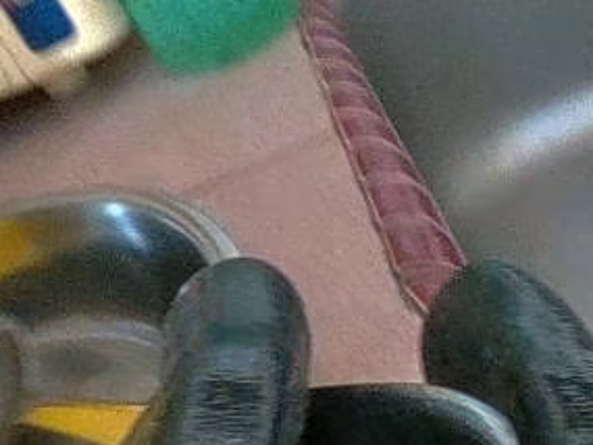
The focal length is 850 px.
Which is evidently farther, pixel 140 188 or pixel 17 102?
pixel 17 102

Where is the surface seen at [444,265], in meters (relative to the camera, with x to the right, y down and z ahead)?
(0.032, 0.009, 0.179)

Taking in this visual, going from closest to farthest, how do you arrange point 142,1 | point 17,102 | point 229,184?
point 229,184 → point 142,1 → point 17,102

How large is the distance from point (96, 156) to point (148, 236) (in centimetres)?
10.4

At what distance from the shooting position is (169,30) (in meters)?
0.297

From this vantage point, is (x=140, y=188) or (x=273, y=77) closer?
(x=140, y=188)

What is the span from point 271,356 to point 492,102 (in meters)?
0.359

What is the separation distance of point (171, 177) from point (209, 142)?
18mm

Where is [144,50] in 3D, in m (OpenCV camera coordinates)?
(-0.059, -0.067, 0.332)

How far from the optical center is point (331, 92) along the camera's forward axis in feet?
0.850

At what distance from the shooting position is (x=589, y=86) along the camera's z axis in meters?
0.431

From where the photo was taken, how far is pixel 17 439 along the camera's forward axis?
0.183m

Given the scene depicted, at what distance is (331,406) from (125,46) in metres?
0.272

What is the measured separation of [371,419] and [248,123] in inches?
7.56

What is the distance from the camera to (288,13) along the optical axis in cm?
31.1

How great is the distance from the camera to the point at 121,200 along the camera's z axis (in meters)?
0.192

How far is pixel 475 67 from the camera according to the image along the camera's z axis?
0.407m

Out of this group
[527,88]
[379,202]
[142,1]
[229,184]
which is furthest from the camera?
[527,88]

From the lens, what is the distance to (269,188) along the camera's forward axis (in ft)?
0.739

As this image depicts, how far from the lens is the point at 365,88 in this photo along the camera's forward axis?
26.6 centimetres

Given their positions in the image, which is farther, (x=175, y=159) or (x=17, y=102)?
(x=17, y=102)

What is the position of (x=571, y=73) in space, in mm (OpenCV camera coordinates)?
(141, -77, 427)
